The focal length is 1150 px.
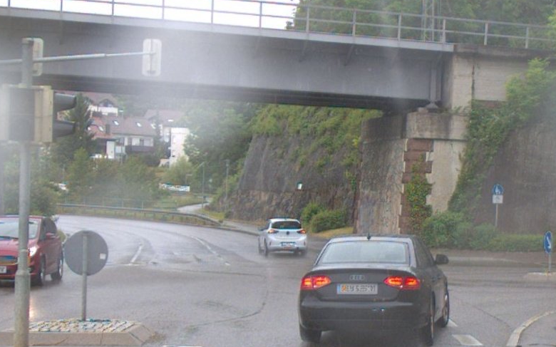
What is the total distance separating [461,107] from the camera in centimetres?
4784

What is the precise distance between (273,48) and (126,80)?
6.08 m

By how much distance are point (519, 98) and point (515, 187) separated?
3.42 meters

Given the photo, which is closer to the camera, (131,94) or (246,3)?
(246,3)

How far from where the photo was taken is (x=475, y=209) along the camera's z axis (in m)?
47.2

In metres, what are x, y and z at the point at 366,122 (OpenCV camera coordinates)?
(4.33, -2.35, 55.76)

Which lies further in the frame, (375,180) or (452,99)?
(375,180)

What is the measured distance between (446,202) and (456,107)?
149 inches

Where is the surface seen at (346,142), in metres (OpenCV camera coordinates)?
(3.95, -1.69, 66.24)

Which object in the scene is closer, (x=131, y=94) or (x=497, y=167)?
(x=497, y=167)

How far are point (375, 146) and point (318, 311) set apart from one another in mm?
40028

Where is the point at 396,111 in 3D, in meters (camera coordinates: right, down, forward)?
(5.64, -2.81, 54.54)

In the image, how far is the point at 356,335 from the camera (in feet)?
46.1

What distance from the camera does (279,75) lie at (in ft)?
157

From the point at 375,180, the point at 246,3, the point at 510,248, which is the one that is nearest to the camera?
the point at 510,248

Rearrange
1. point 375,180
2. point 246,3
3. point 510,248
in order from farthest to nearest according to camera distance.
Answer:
point 375,180 > point 246,3 > point 510,248

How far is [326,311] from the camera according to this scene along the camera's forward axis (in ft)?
46.4

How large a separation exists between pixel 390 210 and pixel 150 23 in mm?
12994

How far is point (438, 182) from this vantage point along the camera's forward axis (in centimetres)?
4794

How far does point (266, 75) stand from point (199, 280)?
61.2ft

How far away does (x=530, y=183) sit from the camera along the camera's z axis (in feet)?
150

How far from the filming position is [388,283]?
13976 millimetres

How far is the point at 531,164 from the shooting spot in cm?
4601
